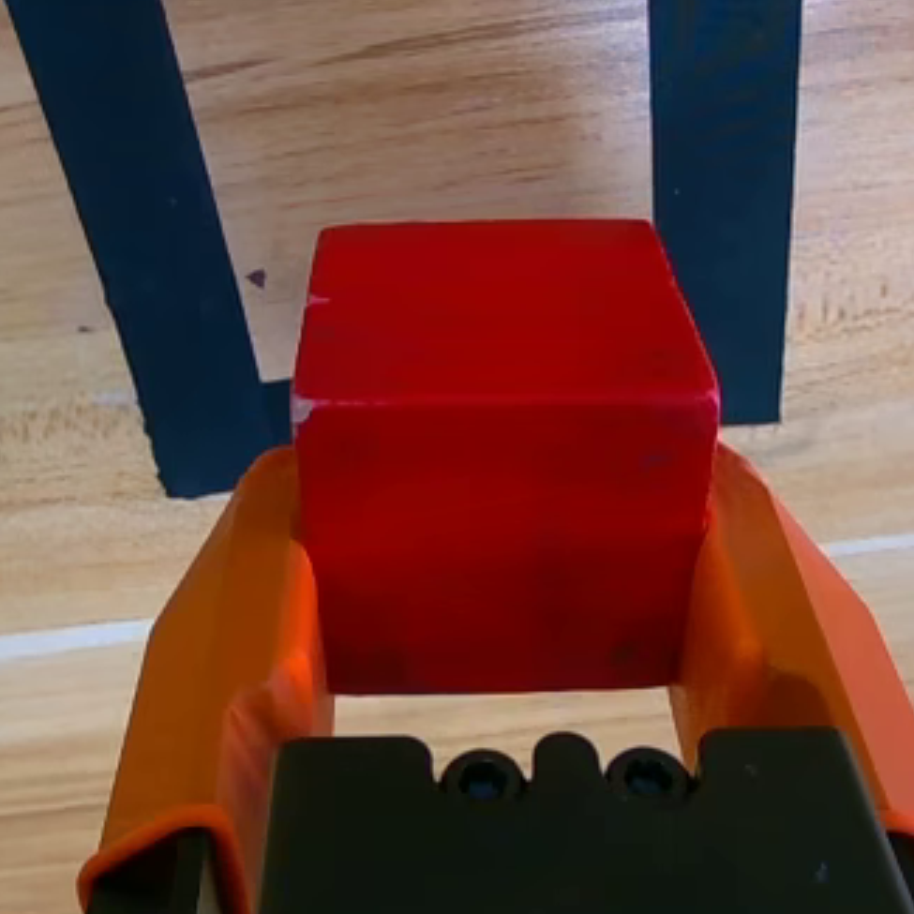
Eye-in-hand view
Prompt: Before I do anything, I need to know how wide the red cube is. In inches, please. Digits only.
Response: 1.6

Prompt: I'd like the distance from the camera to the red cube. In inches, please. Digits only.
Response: 4.2

